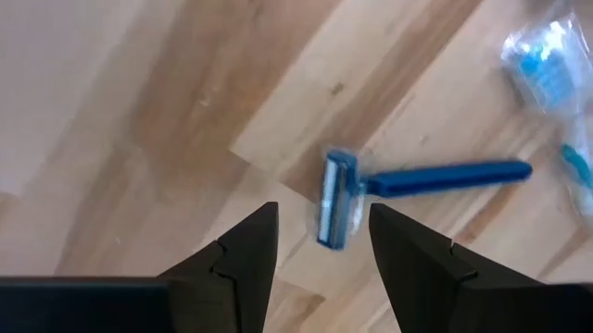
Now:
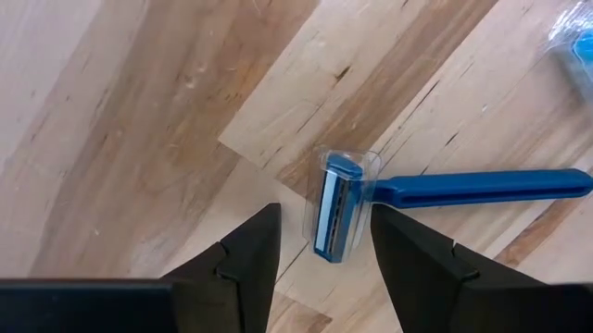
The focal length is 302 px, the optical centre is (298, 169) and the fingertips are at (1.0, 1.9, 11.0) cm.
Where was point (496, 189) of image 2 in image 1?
[460, 179]
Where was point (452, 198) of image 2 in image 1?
[427, 188]
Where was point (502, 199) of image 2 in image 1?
[464, 186]
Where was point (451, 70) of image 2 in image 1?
[426, 84]
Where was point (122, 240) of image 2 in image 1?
[142, 242]
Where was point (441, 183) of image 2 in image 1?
[417, 176]
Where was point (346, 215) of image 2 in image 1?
[344, 206]
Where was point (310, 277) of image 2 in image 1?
[311, 264]
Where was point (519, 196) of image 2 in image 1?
[477, 184]
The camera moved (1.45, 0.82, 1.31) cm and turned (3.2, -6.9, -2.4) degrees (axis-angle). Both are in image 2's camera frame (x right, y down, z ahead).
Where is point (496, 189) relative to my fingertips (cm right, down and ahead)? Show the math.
Same point in image 1: (460, 179)
Lens distortion: small
Corrected for the turn = (460, 179) rotated by (-3.2, 6.9, 2.4) degrees = (510, 206)
Parallax in y = 206 − 189 = 17 px
Pixels from centre = 206 − 169 = 37 px
Depth = (focal length × move down − pixels from centre × move ahead) / parallax = (302 × 0.82 − 37 × 1.31) / 17 = (247.64 − 48.47) / 17 = 199.17 / 17 = 11.7 cm
Right of the camera = (x − centre x) × depth / focal length = (496 − 298) × 11.7 / 302 = 7.7 cm
Down from the camera = (y − centre y) × depth / focal length = (189 − 169) × 11.7 / 302 = 0.8 cm
Offset = (right, down, depth) − fingertips = (7.7, 0.8, 11.7) − (1.0, 1.9, 11.0) = (6.7, -1.1, 0.7) cm
Between the fingers? no
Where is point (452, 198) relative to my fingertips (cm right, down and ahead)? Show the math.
Same point in image 1: (427, 188)
Lens distortion: small
Corrected for the turn = (427, 188) rotated by (-3.2, 6.9, 2.4) degrees = (472, 213)
Parallax in x = 472 − 452 = 20 px
Pixels from centre = 472 − 298 = 174 px
Depth = (focal length × move right − pixels from centre × move ahead) / parallax = (302 × 1.45 − 174 × 1.31) / 20 = (437.9 − 227.94) / 20 = 209.96 / 20 = 10.5 cm
Right of the camera = (x − centre x) × depth / focal length = (452 − 298) × 10.5 / 302 = 5.4 cm
Down from the camera = (y − centre y) × depth / focal length = (198 − 169) × 10.5 / 302 = 1.0 cm
Offset = (right, down, depth) − fingertips = (5.4, 1.0, 10.5) − (1.0, 1.9, 11.0) = (4.4, -0.9, -0.5) cm
Between the fingers? maybe
